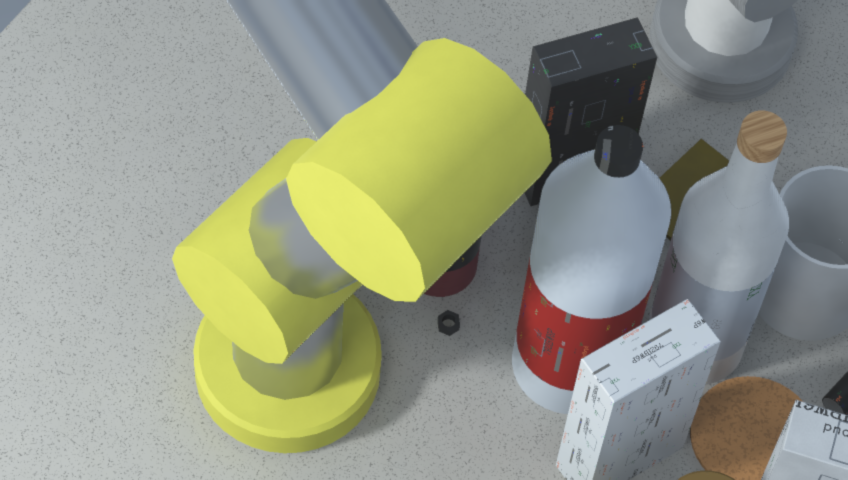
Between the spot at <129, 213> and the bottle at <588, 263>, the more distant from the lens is the spot at <129, 213>.
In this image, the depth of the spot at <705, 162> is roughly one hundred eighty-two centimetres.
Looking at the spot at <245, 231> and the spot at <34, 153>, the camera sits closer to the spot at <245, 231>.
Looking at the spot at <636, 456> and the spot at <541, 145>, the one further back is the spot at <636, 456>.
